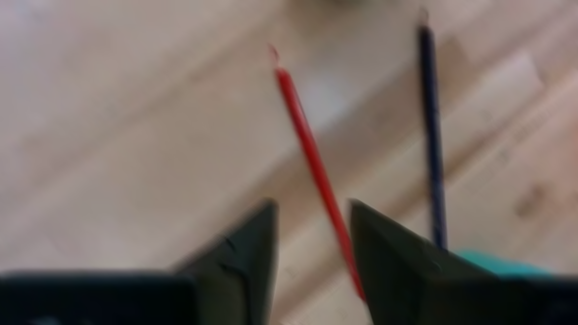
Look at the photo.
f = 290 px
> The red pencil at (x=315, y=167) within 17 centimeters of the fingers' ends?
Yes
